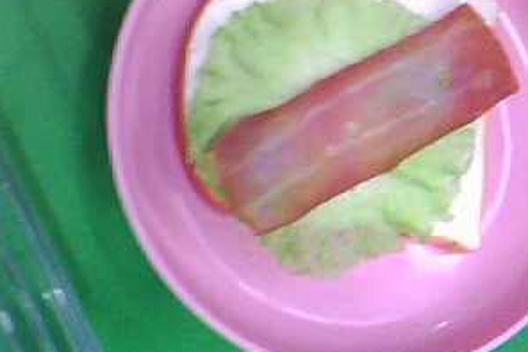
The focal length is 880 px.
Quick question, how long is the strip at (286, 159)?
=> 12.3 cm
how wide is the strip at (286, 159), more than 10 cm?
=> no
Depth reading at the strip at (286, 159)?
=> 34.8 cm
